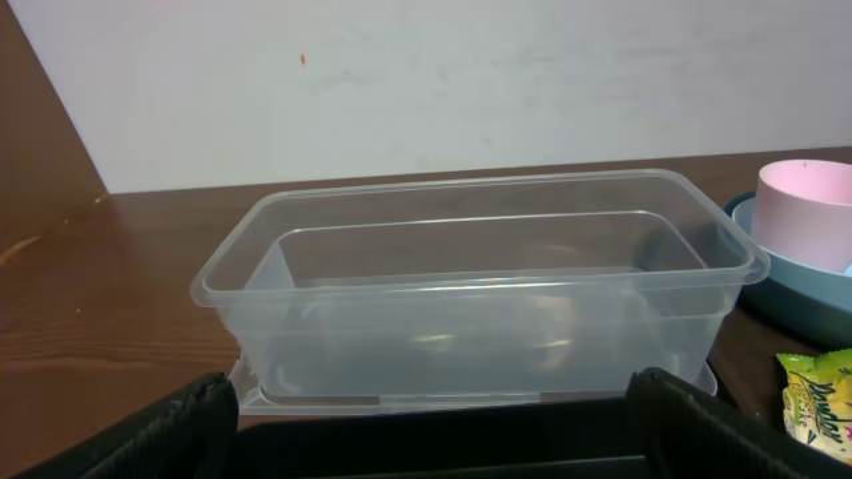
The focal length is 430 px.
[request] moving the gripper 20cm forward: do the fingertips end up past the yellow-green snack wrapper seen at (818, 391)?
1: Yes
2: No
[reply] 1: Yes
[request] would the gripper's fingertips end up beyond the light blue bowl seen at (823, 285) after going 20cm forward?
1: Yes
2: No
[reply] 1: Yes
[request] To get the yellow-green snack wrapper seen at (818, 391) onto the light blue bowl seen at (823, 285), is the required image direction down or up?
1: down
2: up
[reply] 2: up
